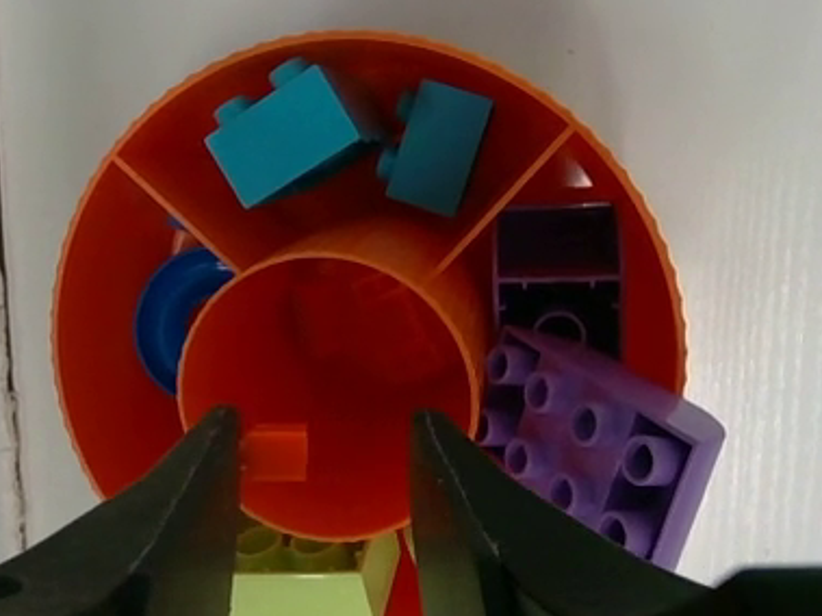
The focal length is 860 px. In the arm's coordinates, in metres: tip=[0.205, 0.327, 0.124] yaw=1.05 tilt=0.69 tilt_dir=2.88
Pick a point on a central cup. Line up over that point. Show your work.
Central cup: at (335, 313)
Where the gripper would land: (398, 312)
Error right in the image ≈ -0.020 m
Error up in the image ≈ -0.002 m
Image right, in the arm's axes = (cos(yaw), sin(yaw)) = (cos(1.05), sin(1.05)) = (0.498, 0.867)
Image up, in the arm's axes = (-sin(yaw), cos(yaw)) = (-0.867, 0.498)
Move = error right × image right + error up × image up = -0.020 × (0.498, 0.867) + (-0.002) × (-0.867, 0.498) = (-0.008, -0.018) m
Goal = tip + move = (0.205, 0.327) + (-0.008, -0.018) = (0.197, 0.309) m
Length of the move = √((-0.008)² + (-0.018)²) = 0.01970 m
Lined up to begin with (within 0.02 m)? 0.01970 < 0.02, so yes
